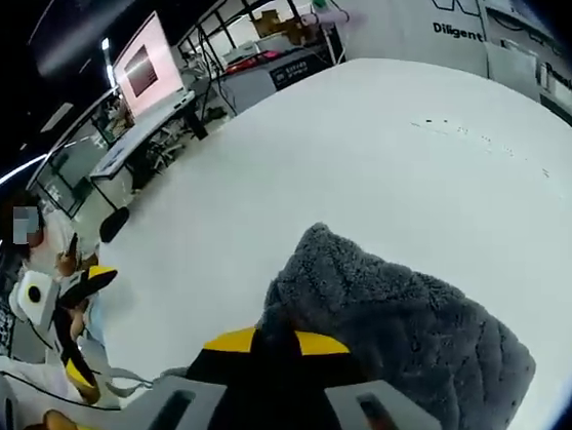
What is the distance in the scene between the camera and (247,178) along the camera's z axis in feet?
1.048

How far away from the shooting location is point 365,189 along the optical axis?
0.749 feet

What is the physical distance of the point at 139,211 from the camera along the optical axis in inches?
15.45

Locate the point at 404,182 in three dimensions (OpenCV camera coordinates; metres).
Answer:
(0.134, -0.039, 0.217)

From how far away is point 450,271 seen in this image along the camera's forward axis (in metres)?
0.138

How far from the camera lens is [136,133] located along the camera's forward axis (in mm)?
381

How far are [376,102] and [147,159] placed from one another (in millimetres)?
3290

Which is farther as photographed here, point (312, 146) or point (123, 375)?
point (312, 146)

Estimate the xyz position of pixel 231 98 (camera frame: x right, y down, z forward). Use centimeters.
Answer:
(-62.6, -138.8, 221.8)

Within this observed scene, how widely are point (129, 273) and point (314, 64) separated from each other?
97.21 inches

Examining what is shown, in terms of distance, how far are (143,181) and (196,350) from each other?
3.128m

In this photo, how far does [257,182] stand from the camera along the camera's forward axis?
11.90 inches

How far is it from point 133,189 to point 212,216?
10.105ft

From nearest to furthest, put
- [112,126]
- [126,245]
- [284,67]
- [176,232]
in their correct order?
[176,232] < [126,245] < [284,67] < [112,126]

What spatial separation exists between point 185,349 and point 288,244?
151 mm

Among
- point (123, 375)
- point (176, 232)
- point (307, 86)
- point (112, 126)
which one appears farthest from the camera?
point (112, 126)

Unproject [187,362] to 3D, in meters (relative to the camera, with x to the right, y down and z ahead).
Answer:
(-0.093, 0.139, 0.154)

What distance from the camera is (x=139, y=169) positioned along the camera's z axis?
8.478 feet

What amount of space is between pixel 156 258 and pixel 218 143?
1.003ft

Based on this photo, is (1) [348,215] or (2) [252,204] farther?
(2) [252,204]

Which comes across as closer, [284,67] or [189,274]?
[189,274]

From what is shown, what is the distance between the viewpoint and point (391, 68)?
557 millimetres

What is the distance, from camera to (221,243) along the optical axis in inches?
9.57
